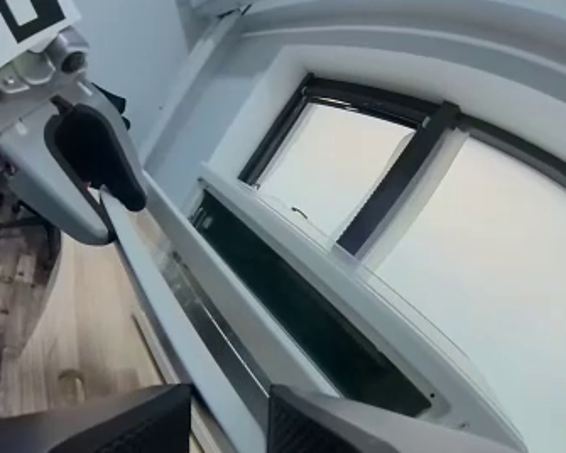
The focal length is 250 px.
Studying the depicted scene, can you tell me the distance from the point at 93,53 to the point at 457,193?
2445 mm

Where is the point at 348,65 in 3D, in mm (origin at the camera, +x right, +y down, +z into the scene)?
(363, -833, 1249)

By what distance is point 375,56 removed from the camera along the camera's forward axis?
104.6 cm

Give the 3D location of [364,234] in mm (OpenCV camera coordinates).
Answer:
(347, 28, 1098)

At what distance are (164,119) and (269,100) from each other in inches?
34.31

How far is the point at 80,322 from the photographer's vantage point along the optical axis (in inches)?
10.39

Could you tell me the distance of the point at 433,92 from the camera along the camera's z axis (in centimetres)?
101.8

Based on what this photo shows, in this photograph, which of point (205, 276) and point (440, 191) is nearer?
point (205, 276)

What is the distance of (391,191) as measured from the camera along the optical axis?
108.5 cm

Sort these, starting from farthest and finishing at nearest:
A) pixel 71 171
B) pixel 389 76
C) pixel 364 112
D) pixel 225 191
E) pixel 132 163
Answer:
pixel 364 112, pixel 389 76, pixel 225 191, pixel 132 163, pixel 71 171

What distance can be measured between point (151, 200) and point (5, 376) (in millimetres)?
1052

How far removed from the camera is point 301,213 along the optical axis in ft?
4.677

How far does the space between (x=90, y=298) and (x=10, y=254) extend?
4.182 ft

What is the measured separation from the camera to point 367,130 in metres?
1.313

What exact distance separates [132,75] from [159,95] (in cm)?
27.5

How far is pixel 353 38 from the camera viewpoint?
1098mm

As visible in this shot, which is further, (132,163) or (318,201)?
(318,201)

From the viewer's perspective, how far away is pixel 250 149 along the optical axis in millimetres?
1656

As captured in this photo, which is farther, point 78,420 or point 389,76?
point 389,76

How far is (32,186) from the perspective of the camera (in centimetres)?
10.6

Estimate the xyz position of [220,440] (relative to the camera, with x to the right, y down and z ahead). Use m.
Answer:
(-0.022, 0.089, 0.082)

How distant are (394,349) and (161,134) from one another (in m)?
2.131

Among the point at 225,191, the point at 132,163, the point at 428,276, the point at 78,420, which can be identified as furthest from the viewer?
the point at 428,276
